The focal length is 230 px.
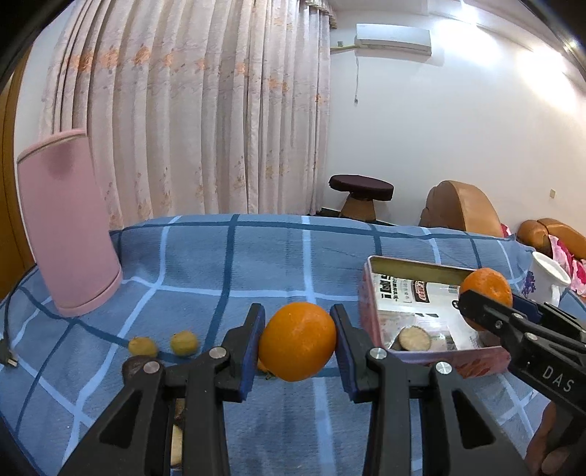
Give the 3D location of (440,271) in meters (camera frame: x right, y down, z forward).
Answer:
(0.201, 0.027, 0.265)

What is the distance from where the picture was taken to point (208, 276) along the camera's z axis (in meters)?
0.280

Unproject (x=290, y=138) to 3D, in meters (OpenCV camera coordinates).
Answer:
(-0.038, -0.982, 1.782)

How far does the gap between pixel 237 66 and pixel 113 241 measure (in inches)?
47.00

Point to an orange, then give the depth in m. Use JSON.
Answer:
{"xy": [299, 340], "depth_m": 0.089}

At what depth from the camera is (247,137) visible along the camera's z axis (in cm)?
128.1

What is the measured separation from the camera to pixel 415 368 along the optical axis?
0.229 ft

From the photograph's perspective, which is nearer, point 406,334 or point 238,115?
point 406,334

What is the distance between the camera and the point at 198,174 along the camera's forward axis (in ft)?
3.440

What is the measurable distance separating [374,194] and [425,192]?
0.791 meters

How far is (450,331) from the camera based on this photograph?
21.2cm

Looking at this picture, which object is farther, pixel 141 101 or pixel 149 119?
pixel 149 119

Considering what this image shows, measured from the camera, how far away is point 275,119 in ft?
4.733

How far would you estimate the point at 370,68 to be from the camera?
1724 mm

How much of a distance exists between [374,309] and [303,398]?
3.93 inches

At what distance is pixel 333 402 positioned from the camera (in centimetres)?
15.0

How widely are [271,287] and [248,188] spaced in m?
1.292

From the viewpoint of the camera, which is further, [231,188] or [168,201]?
[231,188]
